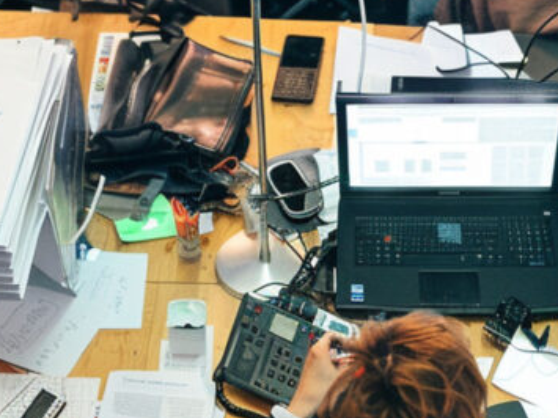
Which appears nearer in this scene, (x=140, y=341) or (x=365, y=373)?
(x=365, y=373)

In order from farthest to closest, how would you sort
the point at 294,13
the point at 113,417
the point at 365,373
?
the point at 294,13 → the point at 113,417 → the point at 365,373

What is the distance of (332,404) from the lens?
1841mm

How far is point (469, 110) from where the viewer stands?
7.97ft

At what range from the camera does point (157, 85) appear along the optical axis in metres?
2.88

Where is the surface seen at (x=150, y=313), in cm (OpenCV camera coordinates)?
(-26, 21, 254)

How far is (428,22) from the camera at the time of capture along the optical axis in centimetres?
312

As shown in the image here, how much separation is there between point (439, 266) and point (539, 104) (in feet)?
1.25

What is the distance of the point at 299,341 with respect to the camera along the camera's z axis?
2434 mm

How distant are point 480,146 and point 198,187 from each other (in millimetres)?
625

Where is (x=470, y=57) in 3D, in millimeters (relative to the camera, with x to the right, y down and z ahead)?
(452, -357, 2940)

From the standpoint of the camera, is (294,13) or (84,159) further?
(294,13)

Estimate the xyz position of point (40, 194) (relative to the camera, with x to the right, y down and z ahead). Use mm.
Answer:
(-442, -29, 2344)

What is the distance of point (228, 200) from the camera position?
2714mm

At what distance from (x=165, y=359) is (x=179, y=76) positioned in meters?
0.74

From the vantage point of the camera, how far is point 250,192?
272 centimetres

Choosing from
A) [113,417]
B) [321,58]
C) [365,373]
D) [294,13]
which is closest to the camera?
[365,373]

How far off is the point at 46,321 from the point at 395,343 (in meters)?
0.97

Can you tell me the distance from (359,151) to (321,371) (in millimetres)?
541

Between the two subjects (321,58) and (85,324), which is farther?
(321,58)

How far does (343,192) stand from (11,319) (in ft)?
2.33

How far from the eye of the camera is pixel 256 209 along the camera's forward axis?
261cm

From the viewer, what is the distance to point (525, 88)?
256cm
